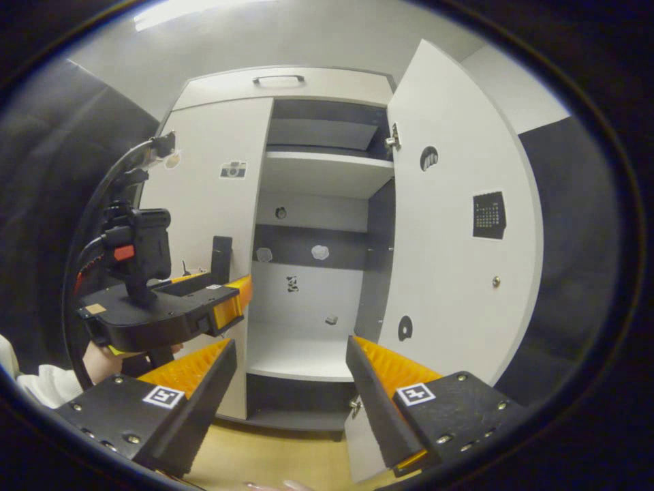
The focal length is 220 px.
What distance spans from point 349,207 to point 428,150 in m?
0.412

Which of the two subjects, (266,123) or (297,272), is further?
(297,272)

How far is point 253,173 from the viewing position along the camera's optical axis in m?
0.308

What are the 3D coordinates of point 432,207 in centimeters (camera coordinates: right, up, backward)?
(12.6, 5.0, -23.2)

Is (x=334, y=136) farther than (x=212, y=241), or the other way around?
(x=334, y=136)

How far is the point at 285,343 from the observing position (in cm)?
51.0

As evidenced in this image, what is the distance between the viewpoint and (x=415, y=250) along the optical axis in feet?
0.893

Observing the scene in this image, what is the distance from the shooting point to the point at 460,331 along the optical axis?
0.153 metres

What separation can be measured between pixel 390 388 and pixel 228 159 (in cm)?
38.2

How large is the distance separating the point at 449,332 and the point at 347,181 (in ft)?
1.319

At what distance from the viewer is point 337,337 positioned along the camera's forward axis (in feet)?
1.939

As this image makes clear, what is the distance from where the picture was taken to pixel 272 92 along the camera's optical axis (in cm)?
34.0

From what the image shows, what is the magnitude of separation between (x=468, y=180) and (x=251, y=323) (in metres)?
0.680

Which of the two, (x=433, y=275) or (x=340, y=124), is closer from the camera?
(x=433, y=275)

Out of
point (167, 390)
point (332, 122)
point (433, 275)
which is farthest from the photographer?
point (332, 122)

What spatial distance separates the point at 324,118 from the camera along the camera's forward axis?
0.438 metres

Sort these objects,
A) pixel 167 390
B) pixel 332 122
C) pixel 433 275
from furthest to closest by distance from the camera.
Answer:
pixel 332 122
pixel 433 275
pixel 167 390

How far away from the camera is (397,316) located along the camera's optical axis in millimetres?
295

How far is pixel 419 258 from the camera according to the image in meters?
0.258

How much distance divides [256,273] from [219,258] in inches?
14.72

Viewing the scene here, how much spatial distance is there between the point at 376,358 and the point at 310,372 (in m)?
0.349

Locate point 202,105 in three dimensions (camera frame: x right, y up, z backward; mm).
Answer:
(-243, 345, -314)

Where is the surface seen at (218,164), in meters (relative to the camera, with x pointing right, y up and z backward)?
(-0.176, 0.158, -0.308)
